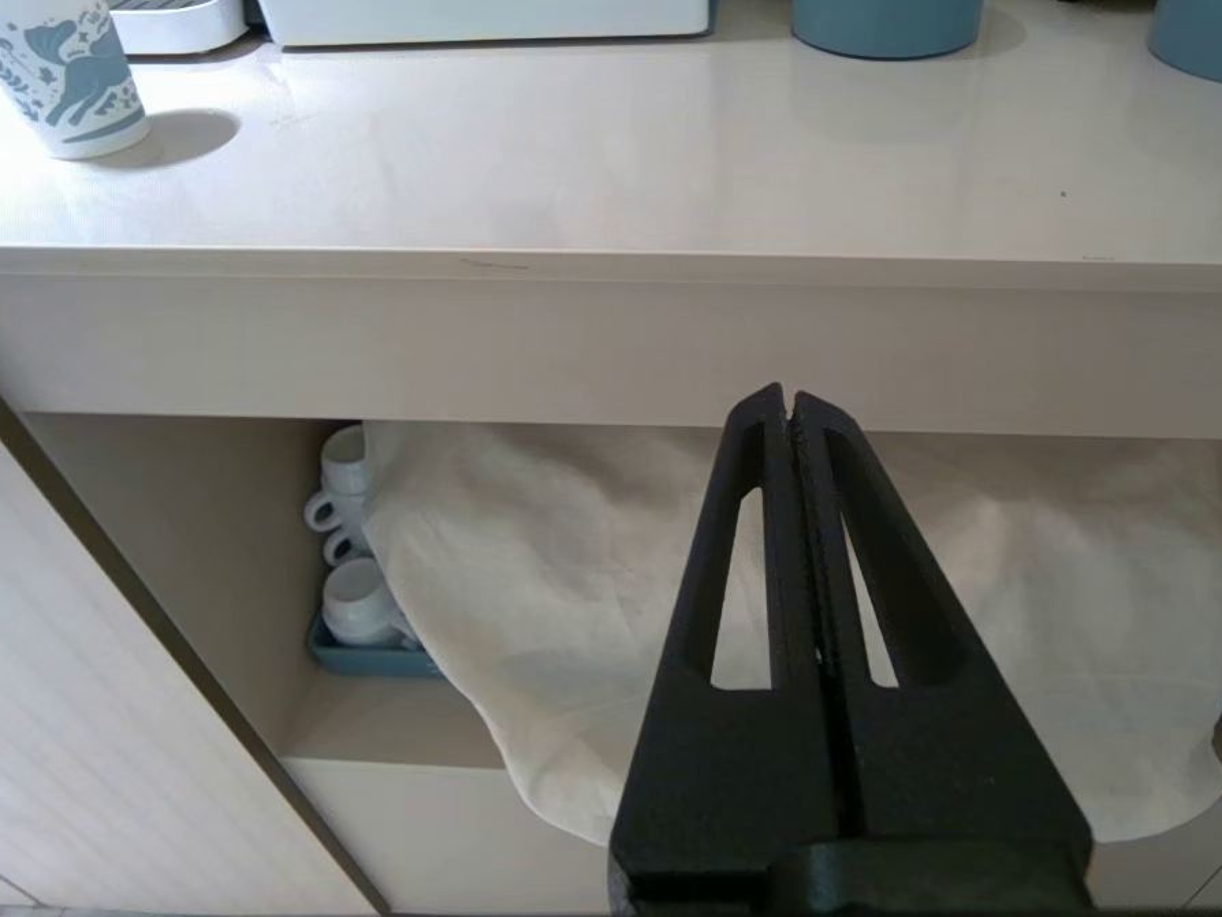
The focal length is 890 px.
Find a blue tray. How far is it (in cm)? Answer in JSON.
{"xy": [349, 660], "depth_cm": 78.2}
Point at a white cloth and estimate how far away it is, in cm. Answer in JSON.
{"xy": [531, 517], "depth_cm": 70.7}
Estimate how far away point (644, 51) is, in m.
0.553
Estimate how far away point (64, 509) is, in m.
0.526
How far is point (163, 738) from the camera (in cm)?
69.5
